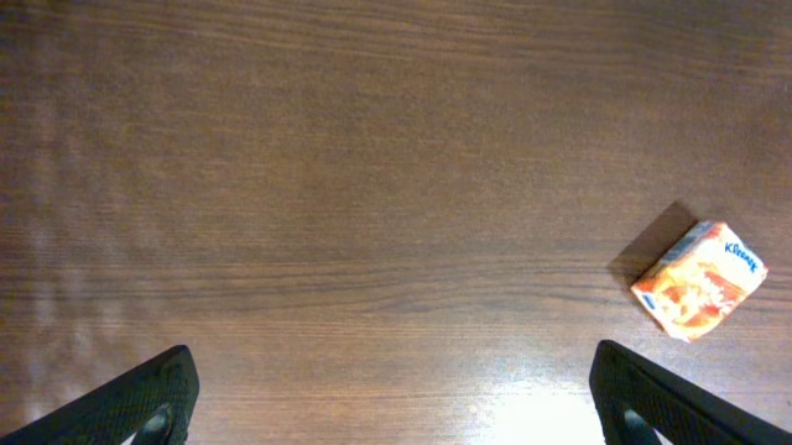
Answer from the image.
which way to nudge the arm for the orange packet, left or right
Reply in plain English. -> Right, that's it.
How much more must the gripper move forward for its fingers to be level with the orange packet, in cm? Reply in plain English. -> The orange packet is 16.2 cm ahead.
